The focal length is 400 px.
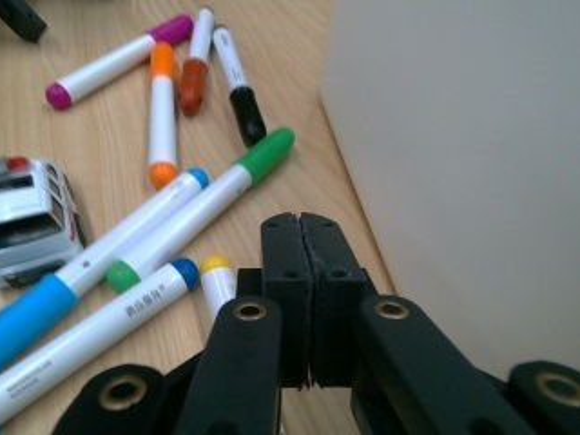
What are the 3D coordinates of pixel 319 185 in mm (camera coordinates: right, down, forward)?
(17, -19, 233)

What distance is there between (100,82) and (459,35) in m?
0.218

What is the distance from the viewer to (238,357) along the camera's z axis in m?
0.060

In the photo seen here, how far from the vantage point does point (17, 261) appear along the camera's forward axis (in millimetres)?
154

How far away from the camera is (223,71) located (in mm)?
276

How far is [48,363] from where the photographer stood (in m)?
0.136

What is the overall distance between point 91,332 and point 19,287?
0.157 ft

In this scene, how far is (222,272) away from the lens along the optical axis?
172mm

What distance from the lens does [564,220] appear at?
0.097 metres

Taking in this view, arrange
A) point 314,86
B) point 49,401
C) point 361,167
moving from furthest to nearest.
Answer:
point 314,86, point 361,167, point 49,401

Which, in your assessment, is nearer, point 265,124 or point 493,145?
point 493,145

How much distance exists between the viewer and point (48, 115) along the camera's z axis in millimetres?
233

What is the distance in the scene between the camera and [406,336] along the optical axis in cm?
6.6

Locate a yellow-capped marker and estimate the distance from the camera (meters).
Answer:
[216,276], 0.170 meters

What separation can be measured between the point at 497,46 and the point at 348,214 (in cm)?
12.4

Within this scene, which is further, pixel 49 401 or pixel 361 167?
pixel 361 167

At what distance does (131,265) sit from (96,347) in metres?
0.035

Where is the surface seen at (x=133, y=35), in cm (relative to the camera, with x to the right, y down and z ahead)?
(-12.4, -14.4, 30.3)

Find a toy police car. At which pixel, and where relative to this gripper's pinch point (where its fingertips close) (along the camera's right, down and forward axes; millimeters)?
[20, 218], offset (-106, -6, 33)
